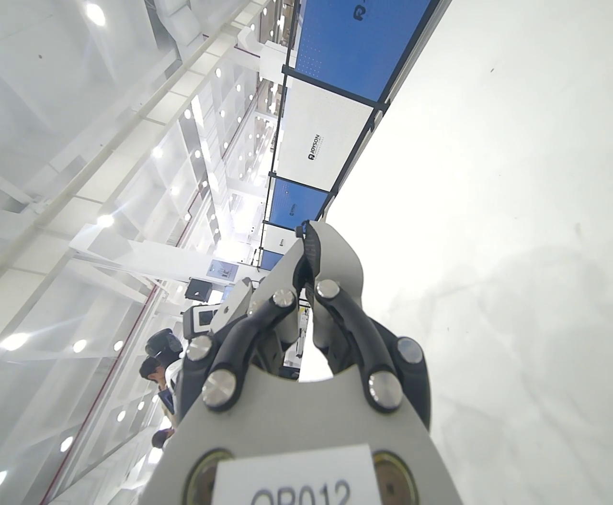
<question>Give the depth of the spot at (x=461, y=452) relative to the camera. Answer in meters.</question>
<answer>0.14</answer>
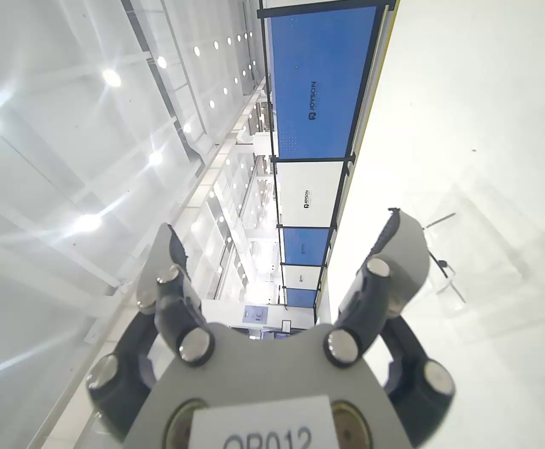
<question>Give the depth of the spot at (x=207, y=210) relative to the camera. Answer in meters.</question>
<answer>4.67</answer>
